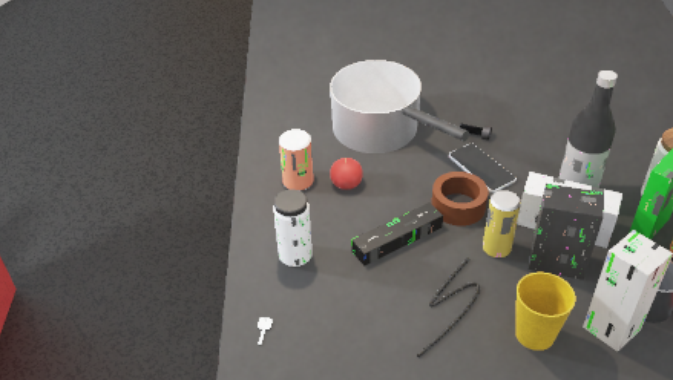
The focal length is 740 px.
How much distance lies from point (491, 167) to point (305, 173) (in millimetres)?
396

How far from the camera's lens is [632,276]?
46.42 inches

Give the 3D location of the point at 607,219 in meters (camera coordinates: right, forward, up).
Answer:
(0.493, 1.409, -0.054)

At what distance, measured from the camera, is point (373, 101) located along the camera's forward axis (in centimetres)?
179.6

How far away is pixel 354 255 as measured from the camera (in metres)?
1.451

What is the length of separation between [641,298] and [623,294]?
0.026m

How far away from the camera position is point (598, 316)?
4.207 feet

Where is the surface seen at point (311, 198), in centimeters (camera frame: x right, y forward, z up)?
(-5.3, 156.8, -1.7)

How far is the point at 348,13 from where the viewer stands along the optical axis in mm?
2103

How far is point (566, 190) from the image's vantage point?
1333mm

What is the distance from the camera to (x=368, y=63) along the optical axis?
5.675ft

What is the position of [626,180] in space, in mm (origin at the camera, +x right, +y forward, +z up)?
(593, 1589, 21)

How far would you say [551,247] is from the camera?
136.6 cm

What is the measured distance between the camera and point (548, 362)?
4.191 ft

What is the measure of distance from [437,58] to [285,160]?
60.3cm
